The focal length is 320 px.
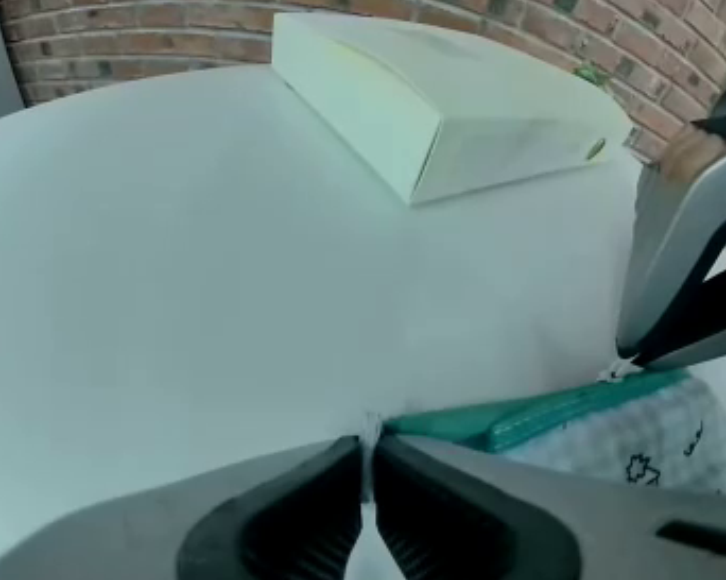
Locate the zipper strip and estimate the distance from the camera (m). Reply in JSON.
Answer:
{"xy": [529, 415], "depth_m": 0.112}

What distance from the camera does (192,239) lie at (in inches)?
5.99

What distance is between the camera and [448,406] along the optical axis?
0.127m

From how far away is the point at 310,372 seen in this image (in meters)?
0.126

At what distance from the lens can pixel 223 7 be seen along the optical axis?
18.10 inches

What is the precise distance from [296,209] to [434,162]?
0.269 feet

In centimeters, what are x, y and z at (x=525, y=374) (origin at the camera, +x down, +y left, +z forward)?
(4.1, -7.7, 14.2)

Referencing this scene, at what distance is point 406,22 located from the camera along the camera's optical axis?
0.290m

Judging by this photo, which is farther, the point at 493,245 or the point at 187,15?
the point at 187,15

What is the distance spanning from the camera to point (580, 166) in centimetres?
29.4

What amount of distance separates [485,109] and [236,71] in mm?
265

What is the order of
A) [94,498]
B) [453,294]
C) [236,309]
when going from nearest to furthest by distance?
[94,498]
[236,309]
[453,294]

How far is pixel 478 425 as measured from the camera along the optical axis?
118 mm

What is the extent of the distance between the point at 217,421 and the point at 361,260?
0.100 m

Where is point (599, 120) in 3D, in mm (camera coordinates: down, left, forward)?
(-152, -214, 230)

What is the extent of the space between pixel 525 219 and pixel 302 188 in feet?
0.508

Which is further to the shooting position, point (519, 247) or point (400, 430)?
point (519, 247)

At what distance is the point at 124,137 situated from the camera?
0.192 meters
